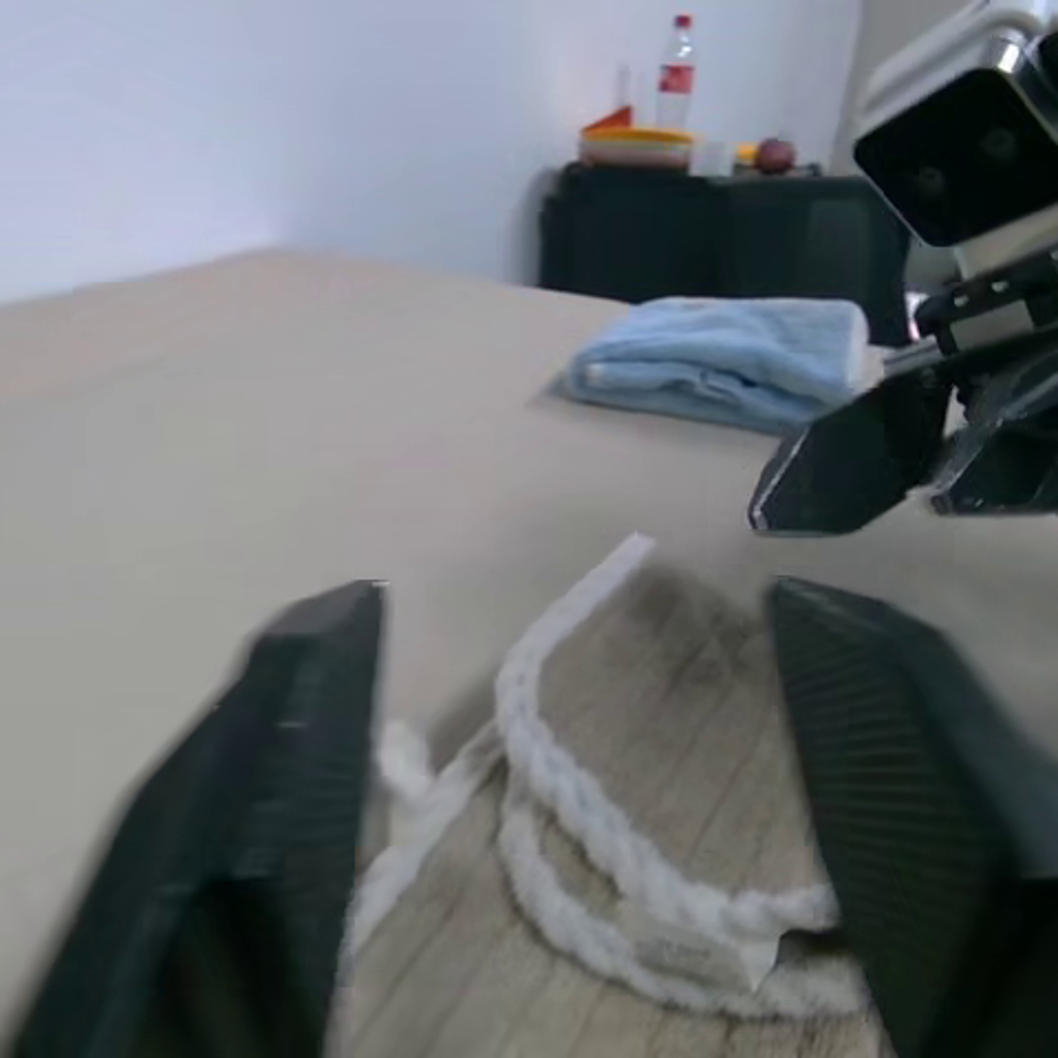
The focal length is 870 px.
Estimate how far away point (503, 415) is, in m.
0.48
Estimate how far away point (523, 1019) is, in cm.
15.8
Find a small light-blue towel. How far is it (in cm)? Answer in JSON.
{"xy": [752, 364], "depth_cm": 47.1}
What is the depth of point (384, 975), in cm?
16.8
